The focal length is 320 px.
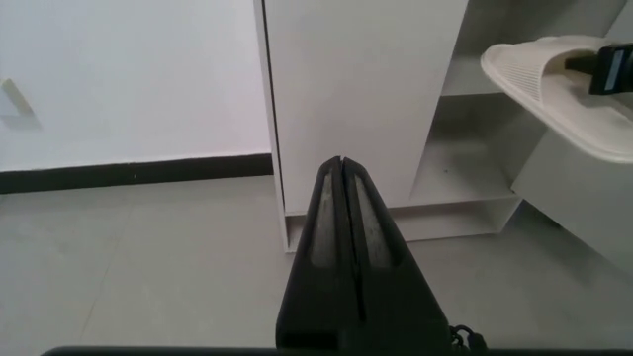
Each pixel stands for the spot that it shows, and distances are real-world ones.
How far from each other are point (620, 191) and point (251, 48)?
2.086ft

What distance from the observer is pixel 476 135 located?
711mm

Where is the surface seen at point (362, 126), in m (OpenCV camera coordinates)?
(0.071, -0.081, 0.469)

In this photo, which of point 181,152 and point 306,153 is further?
point 181,152

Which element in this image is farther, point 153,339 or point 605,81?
point 153,339

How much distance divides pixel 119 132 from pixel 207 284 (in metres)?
0.387

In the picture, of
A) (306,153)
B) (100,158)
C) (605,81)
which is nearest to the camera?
(605,81)

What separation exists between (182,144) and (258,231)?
0.270 m

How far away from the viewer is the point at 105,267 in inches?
25.54

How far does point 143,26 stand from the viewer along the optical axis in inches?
22.70

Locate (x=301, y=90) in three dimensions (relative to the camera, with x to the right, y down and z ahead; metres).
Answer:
(-0.016, -0.119, 0.417)

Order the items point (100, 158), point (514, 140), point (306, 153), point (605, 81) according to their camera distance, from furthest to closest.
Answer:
point (100, 158) → point (514, 140) → point (306, 153) → point (605, 81)

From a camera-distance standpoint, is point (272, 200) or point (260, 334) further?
point (272, 200)

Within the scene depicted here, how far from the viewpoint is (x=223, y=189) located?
0.787 m

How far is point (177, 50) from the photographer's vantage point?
610 millimetres

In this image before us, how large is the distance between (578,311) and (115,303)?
0.869 m

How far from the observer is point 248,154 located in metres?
0.778

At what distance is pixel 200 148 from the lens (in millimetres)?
755

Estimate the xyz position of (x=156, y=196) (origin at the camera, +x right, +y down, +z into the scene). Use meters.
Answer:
(-0.376, 0.035, 0.771)

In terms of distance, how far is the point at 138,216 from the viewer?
2.401 ft

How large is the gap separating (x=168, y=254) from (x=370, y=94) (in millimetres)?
520

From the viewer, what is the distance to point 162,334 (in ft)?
1.839

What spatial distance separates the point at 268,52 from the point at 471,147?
50.7cm
